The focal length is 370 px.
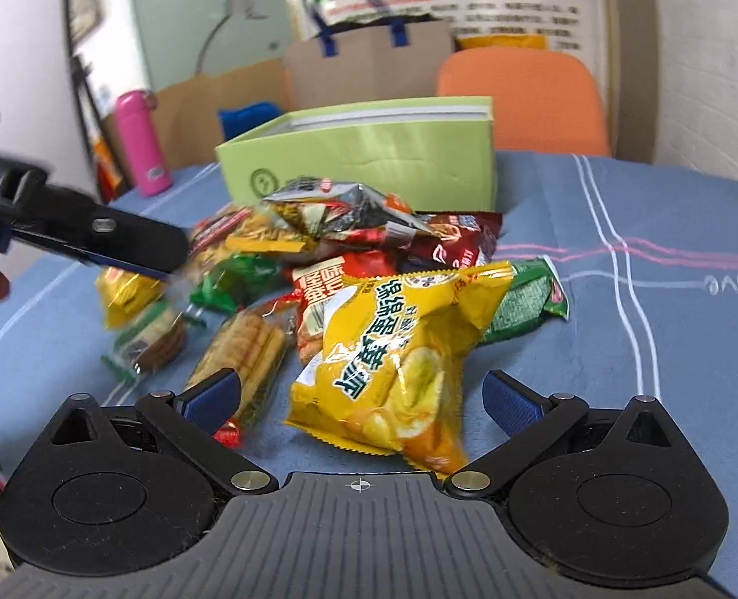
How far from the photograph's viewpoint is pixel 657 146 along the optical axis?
30.31 inches

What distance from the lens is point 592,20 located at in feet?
2.161

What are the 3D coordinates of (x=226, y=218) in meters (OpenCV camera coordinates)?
(-0.135, -0.076, 0.330)

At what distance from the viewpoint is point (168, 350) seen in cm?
22.3

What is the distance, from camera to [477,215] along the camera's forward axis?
11.04 inches

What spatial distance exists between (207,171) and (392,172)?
1.499ft

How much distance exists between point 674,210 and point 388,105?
35.8 centimetres

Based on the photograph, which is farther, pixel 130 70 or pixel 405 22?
pixel 130 70

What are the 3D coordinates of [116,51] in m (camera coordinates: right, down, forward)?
(-1.243, -1.204, 1.209)

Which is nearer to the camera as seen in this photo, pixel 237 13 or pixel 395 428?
pixel 395 428

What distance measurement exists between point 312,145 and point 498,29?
861 millimetres

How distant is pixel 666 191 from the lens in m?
0.319

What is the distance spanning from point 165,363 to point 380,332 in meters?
0.171

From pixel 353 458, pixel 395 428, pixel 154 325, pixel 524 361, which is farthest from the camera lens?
pixel 154 325

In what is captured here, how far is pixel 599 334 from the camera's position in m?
0.189

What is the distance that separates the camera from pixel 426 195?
0.319 m

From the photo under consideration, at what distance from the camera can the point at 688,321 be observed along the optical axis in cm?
17.7

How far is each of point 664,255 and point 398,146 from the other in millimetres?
245

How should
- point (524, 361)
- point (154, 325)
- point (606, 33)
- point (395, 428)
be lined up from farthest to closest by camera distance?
1. point (606, 33)
2. point (154, 325)
3. point (524, 361)
4. point (395, 428)

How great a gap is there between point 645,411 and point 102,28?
7.371ft

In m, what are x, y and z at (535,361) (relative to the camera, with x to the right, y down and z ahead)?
(0.089, 0.034, 0.185)

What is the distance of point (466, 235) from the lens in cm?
25.3
